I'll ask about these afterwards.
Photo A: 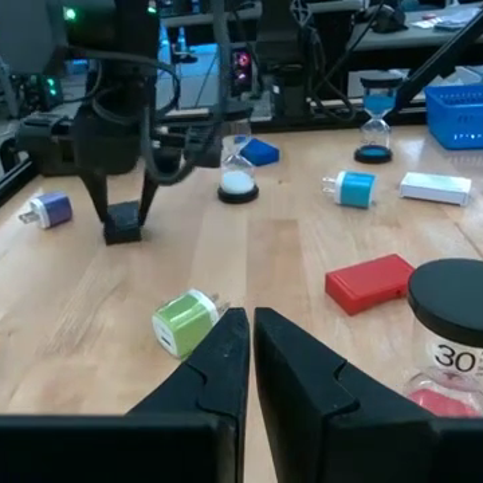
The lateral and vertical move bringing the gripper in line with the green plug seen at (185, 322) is 2 cm left and 8 cm down.
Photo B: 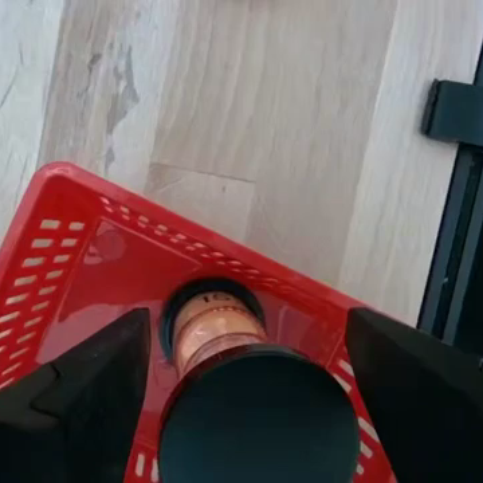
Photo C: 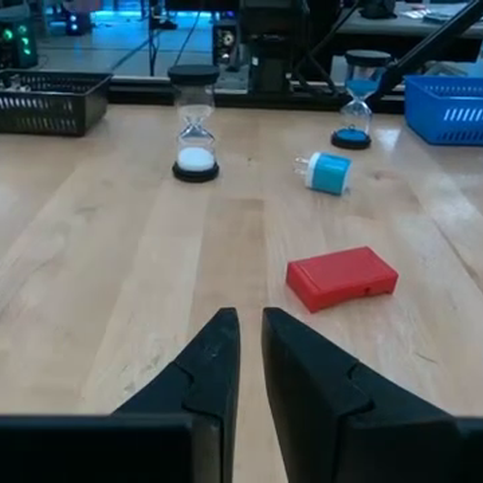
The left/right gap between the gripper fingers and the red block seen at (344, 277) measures 7 cm right.
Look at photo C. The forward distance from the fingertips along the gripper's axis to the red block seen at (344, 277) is 15 cm.
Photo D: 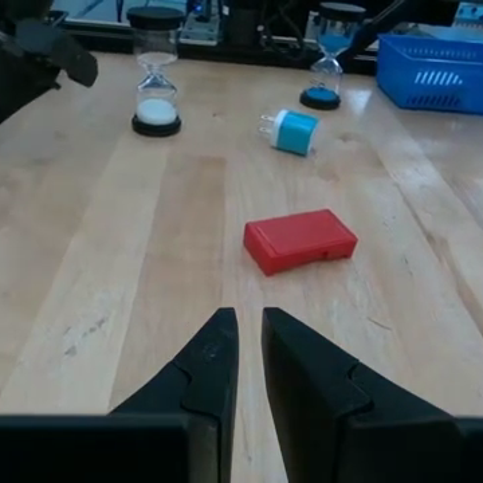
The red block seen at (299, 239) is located 16 cm from the end effector's fingertips.
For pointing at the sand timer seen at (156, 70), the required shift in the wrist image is up.
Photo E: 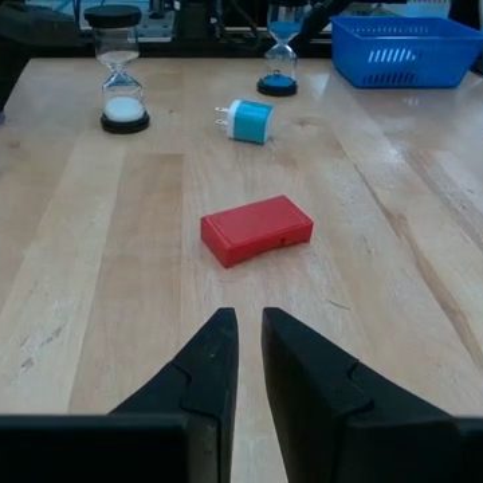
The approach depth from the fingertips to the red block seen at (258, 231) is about 15 cm.
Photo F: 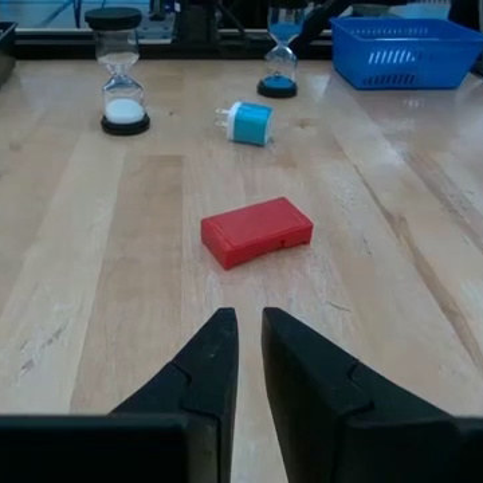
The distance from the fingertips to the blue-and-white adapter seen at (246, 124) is 29 cm.
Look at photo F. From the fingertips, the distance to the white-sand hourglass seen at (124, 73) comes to 33 cm.
